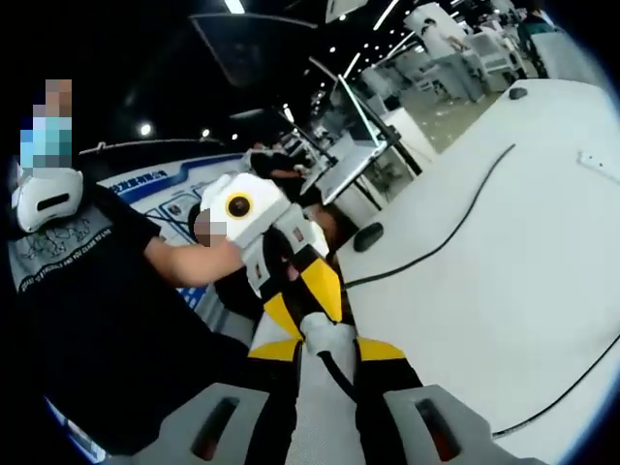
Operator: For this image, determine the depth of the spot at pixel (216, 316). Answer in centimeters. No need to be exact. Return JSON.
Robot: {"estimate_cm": 151}
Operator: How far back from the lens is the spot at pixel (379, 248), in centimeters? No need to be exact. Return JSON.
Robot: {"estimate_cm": 49}
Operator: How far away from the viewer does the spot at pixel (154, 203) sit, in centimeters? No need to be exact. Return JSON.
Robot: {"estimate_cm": 156}
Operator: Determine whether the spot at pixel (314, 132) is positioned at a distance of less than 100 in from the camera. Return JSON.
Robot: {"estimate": false}
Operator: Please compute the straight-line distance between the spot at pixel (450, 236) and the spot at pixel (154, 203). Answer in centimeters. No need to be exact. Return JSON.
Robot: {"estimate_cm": 231}
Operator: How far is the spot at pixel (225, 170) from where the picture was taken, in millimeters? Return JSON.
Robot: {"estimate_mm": 3094}
